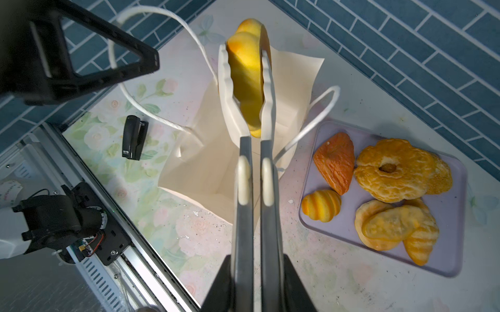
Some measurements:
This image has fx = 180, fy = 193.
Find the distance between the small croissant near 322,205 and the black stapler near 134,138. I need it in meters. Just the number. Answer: 0.477
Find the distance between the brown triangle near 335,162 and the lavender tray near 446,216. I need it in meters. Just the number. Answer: 0.307
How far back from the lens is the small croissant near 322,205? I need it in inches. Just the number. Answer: 15.5
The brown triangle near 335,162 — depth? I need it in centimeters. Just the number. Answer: 41.6
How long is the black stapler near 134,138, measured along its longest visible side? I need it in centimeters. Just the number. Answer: 10.0
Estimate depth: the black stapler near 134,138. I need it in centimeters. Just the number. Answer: 44.1
